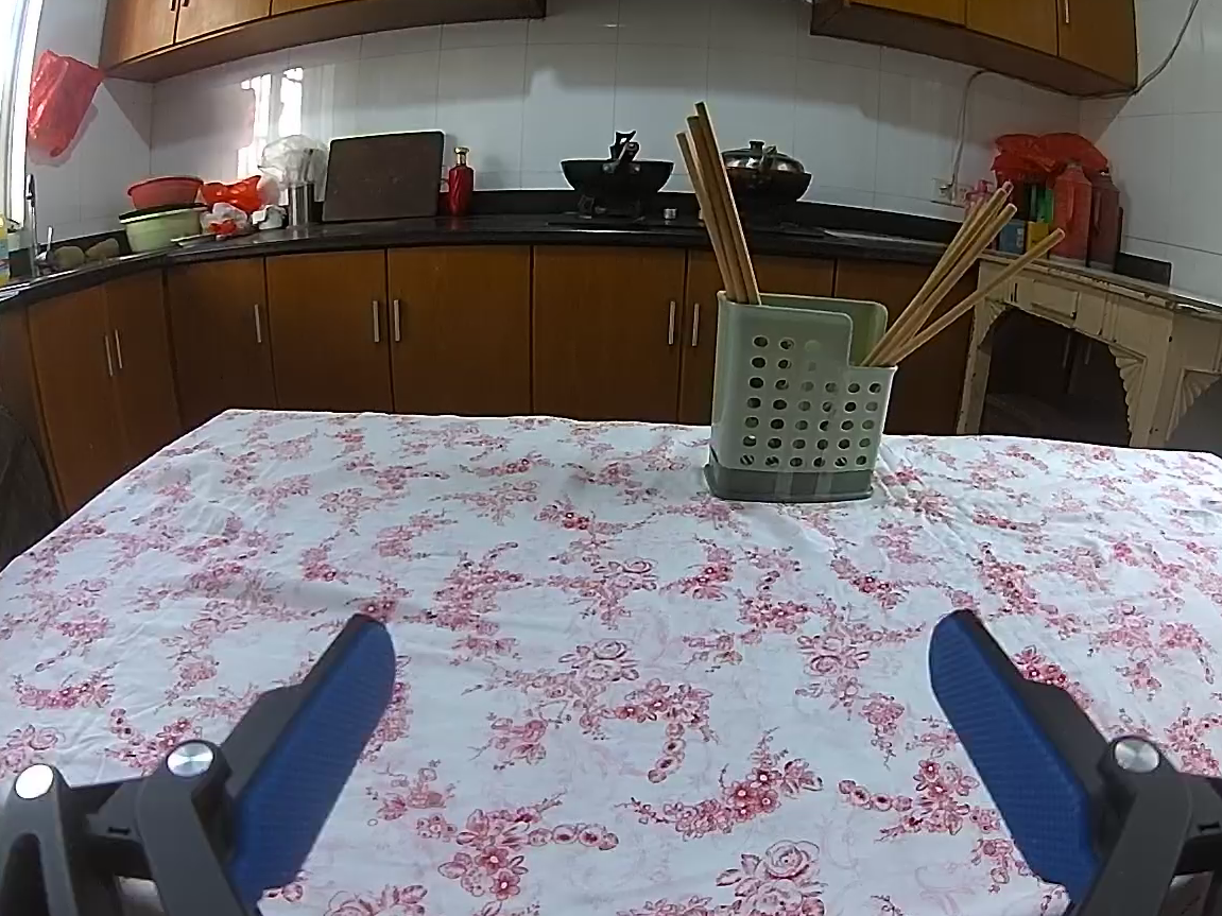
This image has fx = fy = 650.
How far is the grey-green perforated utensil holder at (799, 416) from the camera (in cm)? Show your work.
True size ≈ 13.1 cm
Edge pixels: (713, 394), (887, 406)
Size in pixels = √((887 − 713)² + (406 − 394)²) = 174 px
Depth = focal length × true size / size in pixels = 650 × 13.1 / 174 = 48.9 cm
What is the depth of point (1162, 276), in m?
1.611
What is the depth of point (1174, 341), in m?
0.832
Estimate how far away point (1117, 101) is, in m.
1.691
